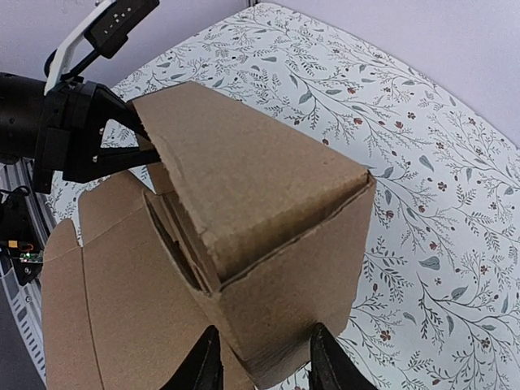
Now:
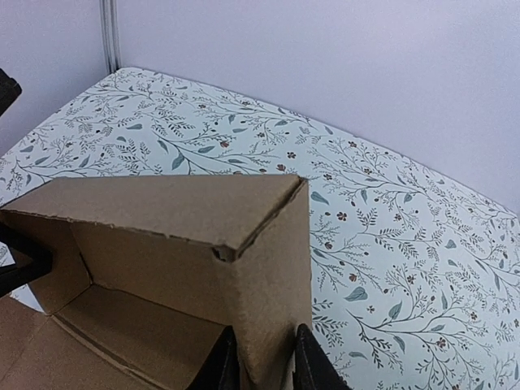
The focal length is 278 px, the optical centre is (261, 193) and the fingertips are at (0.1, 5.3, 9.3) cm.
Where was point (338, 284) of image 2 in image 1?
[418, 247]
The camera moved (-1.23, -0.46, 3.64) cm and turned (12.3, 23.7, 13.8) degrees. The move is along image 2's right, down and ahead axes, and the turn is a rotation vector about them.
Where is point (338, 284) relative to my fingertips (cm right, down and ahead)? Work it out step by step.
In image 1: (418, 247)
Lens distortion: too large to triangulate
Estimated depth ≈ 33.2 cm
Right of the camera ≈ 9.9 cm
Down from the camera ≈ 11.7 cm
Offset = (right, down, depth) − fingertips = (9.9, 11.7, 33.2) − (0.1, 5.3, 9.3) = (9.8, 6.4, 23.9) cm
Between the fingers? no
